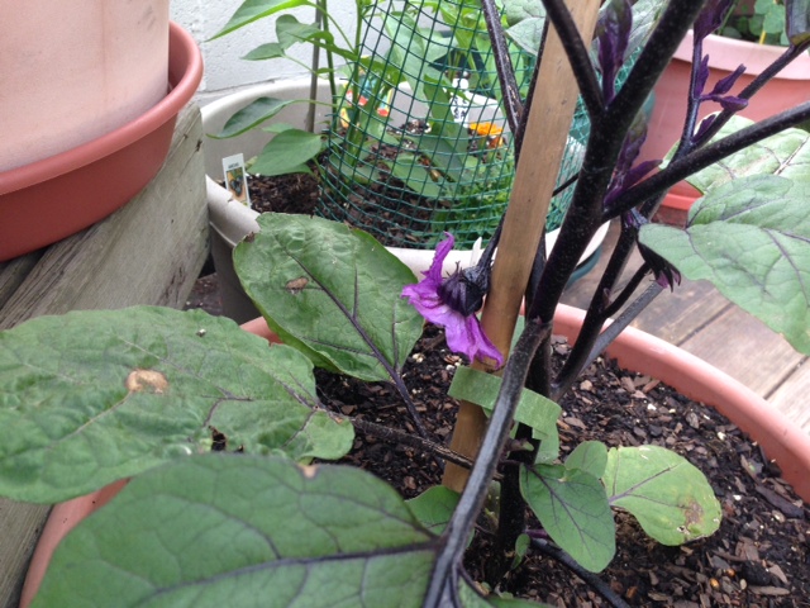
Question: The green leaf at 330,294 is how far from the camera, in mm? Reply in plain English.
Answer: In camera coordinates, the green leaf at 330,294 has a depth of 561 millimeters.

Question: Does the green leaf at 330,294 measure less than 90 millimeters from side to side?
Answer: Yes.

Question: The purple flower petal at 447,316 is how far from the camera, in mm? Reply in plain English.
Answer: The purple flower petal at 447,316 lies at roughly 511 millimeters from the camera.

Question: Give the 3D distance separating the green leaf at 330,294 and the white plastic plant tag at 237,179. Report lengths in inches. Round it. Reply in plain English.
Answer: As the crow flies, the green leaf at 330,294 to the white plastic plant tag at 237,179 is 12 inches.

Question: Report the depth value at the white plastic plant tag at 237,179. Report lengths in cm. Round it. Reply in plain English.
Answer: In this image, the depth of the white plastic plant tag at 237,179 is roughly 84 centimeters.

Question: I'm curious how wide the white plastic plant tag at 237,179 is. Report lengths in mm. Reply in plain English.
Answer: To fit around the white plastic plant tag at 237,179, the fingers should spread 17 millimeters.

